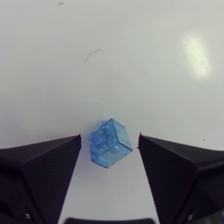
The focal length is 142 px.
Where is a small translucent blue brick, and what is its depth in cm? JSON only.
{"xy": [110, 144], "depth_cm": 12.1}
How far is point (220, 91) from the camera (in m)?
0.14
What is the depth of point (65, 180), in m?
0.09
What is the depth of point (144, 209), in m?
0.16
